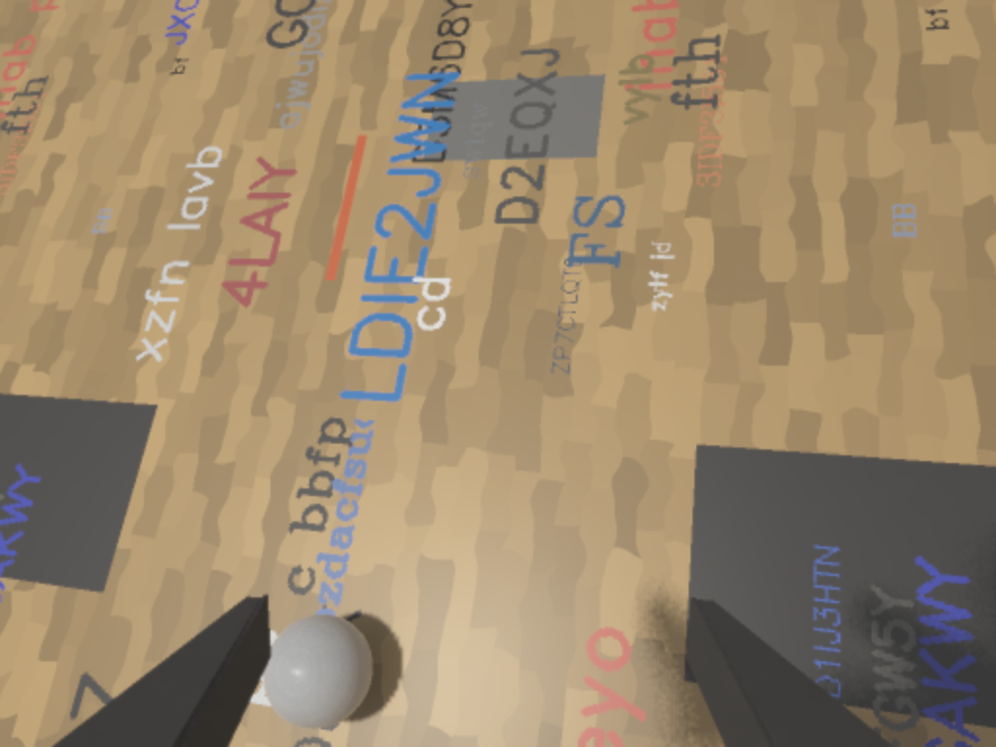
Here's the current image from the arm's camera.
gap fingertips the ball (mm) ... 143
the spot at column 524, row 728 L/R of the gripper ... right
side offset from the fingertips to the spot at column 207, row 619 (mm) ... left 105
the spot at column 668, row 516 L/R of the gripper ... right
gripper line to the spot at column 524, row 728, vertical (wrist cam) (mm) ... down 106
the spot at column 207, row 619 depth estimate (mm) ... 285
